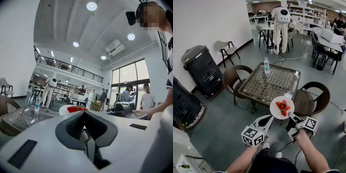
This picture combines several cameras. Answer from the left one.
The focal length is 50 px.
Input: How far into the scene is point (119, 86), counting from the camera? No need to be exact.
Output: 404 centimetres
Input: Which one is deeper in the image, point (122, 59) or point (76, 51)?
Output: point (76, 51)
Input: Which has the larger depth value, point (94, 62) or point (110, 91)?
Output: point (94, 62)
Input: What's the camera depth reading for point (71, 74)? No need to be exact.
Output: 433 centimetres
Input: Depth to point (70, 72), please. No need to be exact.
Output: 423 centimetres
